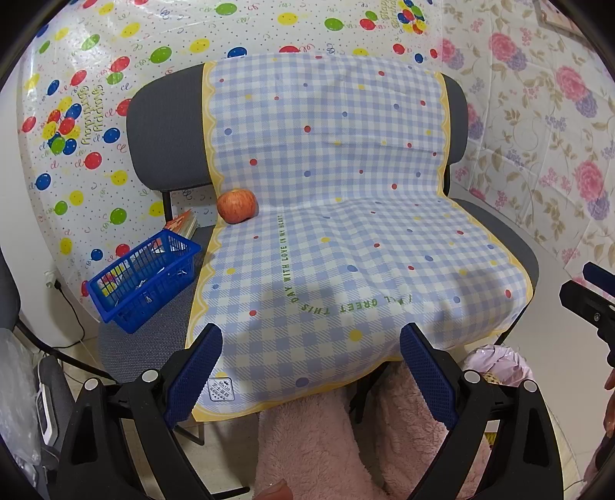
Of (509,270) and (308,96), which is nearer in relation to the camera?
(509,270)

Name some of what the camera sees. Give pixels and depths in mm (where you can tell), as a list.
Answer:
- red apple [236, 205]: 432 mm
- blue-and-white checked cloth [346, 231]: 411 mm
- grey chair [165, 131]: 363 mm
- blue plastic basket [144, 275]
- pink-lined trash bag [499, 364]: 389 mm

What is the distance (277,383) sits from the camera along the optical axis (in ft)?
0.740

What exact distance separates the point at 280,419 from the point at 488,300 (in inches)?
13.50

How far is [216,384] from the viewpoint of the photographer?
21.8 cm

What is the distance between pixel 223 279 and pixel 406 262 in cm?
27.3

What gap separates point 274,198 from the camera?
0.499 metres

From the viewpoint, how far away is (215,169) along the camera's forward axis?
43.3cm

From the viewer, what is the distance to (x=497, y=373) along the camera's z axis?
15.61 inches

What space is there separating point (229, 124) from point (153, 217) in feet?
1.027

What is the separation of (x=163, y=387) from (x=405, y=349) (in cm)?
10.4

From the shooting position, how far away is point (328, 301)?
0.929 feet

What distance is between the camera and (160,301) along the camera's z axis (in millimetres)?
282

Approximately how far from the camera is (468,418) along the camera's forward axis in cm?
4.5

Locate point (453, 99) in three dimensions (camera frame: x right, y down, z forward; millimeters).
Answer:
(376, -425, 423)

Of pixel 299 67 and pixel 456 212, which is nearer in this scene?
pixel 299 67

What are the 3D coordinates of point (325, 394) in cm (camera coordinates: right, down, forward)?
(2.3, 19.3, 30.7)

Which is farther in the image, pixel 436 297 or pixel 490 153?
pixel 490 153
